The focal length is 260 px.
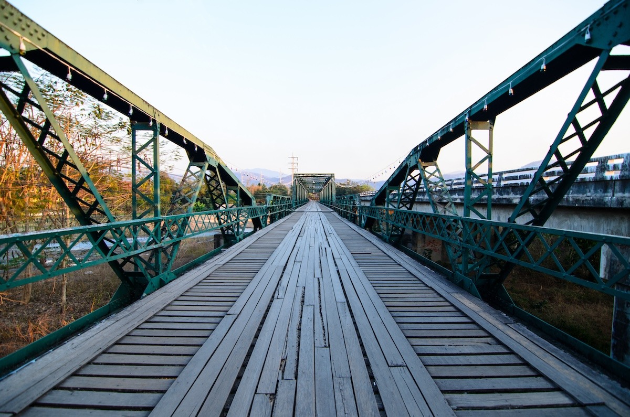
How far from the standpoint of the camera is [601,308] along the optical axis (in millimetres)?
7383

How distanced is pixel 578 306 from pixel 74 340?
462 inches

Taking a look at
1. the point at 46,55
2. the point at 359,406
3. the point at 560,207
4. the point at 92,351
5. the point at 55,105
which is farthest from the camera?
the point at 55,105

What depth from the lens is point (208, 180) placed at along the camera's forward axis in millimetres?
10117

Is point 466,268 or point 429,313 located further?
point 466,268

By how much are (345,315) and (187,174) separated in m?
6.46

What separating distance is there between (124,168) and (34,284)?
6165 mm

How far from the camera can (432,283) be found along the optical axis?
5.04 metres

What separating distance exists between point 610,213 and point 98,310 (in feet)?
30.6

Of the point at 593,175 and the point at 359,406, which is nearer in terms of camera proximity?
the point at 359,406

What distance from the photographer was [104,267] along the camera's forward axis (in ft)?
44.7

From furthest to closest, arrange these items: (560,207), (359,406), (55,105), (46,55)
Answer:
(55,105)
(560,207)
(46,55)
(359,406)

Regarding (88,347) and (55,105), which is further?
(55,105)

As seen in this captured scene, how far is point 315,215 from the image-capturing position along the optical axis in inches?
902

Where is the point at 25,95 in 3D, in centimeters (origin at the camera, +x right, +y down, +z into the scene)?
(-384, -150, 344)

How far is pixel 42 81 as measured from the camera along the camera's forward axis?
8461 millimetres

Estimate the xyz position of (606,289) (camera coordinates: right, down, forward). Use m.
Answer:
(2.84, 0.79, 2.54)

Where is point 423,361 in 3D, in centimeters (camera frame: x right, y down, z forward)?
(112, 157, 267)

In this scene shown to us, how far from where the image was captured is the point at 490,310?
12.6 ft

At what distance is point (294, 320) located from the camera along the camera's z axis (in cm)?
350

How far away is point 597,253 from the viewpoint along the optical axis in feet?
28.1

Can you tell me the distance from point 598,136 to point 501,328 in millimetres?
2757

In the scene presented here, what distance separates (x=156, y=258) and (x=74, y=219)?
8083 mm
